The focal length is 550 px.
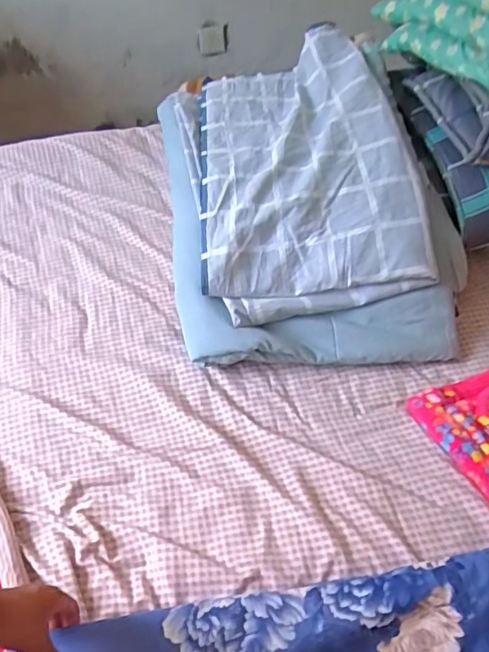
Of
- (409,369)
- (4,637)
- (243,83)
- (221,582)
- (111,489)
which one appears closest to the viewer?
(4,637)

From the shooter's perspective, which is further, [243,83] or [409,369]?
[243,83]

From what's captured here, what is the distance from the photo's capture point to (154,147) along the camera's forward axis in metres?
1.184

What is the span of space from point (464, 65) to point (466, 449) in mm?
573

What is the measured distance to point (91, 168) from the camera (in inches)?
45.24

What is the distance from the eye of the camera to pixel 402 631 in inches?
23.26

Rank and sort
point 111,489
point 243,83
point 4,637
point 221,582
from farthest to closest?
point 243,83
point 111,489
point 221,582
point 4,637

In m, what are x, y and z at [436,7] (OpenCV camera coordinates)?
(0.304, -0.502, 0.877)

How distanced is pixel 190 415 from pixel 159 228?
0.413m

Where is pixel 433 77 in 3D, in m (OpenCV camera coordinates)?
(0.335, -0.439, 0.977)

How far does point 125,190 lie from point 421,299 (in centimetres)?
61.3

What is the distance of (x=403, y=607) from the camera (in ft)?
1.947

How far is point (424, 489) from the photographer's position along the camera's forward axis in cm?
71.3

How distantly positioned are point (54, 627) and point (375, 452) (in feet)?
1.473

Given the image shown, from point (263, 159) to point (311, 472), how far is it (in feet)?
1.664

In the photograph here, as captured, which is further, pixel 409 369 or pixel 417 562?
pixel 409 369

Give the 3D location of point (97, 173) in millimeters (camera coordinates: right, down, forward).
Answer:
(-303, -315, 1147)

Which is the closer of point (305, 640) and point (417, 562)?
point (305, 640)

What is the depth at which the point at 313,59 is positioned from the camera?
1020 mm

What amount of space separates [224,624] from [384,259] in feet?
1.746

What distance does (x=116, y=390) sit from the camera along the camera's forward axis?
2.738 feet

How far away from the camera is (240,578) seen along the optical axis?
0.649 m

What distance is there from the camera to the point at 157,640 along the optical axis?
22.94 inches
